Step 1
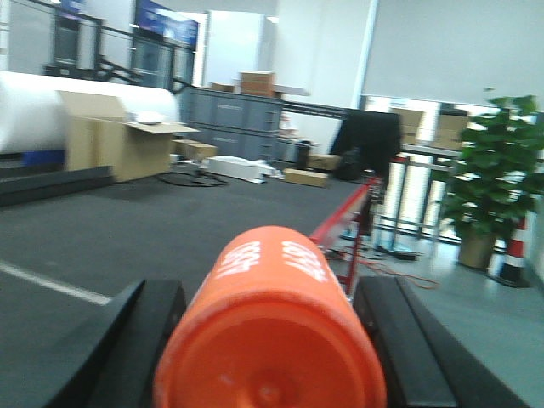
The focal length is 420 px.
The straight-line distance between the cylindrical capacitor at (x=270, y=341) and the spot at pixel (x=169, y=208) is 139 cm.
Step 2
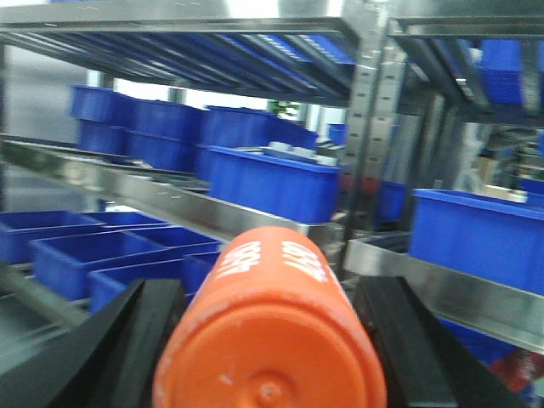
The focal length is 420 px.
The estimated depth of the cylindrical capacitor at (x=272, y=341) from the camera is 8 cm.
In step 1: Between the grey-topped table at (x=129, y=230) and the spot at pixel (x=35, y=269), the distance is 34 cm.
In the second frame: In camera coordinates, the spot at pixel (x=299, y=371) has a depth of 8 cm.
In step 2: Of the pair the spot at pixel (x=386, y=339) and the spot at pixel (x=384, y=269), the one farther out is the spot at pixel (x=384, y=269).
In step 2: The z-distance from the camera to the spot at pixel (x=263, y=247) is 13 cm.
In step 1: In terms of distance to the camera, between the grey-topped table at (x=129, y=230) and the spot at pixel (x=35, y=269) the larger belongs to the grey-topped table at (x=129, y=230).
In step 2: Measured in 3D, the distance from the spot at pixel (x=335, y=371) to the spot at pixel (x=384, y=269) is 93 cm.
